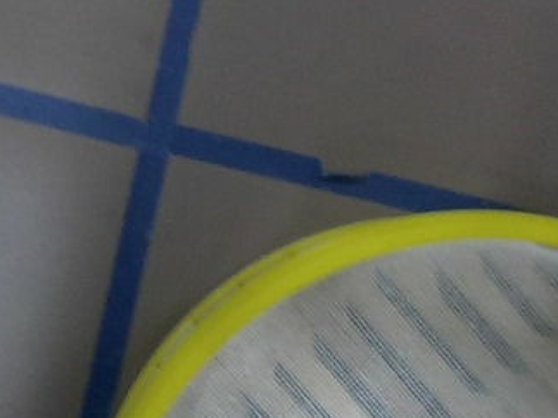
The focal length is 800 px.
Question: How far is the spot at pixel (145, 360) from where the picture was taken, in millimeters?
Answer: 261mm

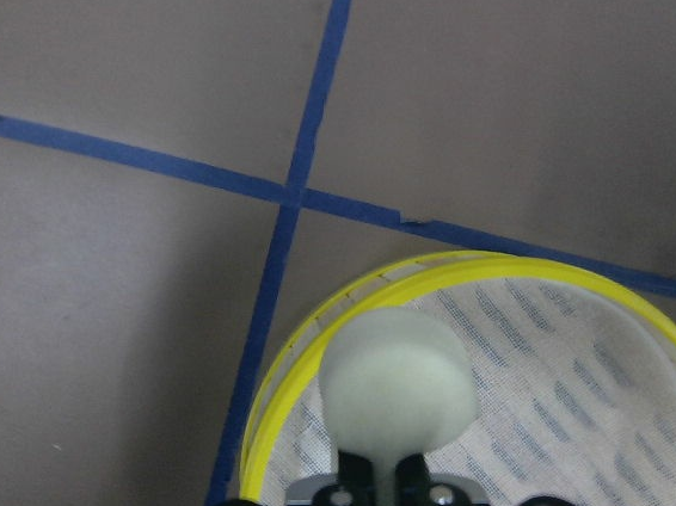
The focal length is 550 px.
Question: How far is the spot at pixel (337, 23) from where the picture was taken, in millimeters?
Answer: 267mm

